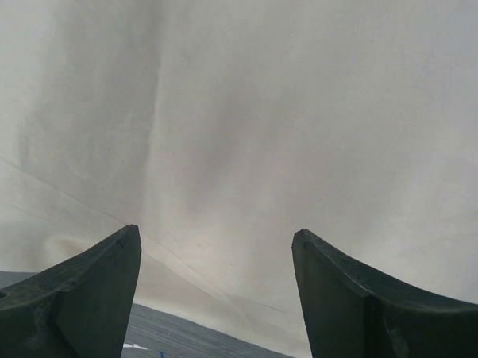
Is the pointing axis of your fingers within 20 millimeters of the cloth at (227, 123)? no
Along the gripper's forward direction, how far do the fingertips have left to the cloth? (Unit: millimetres) 135 millimeters
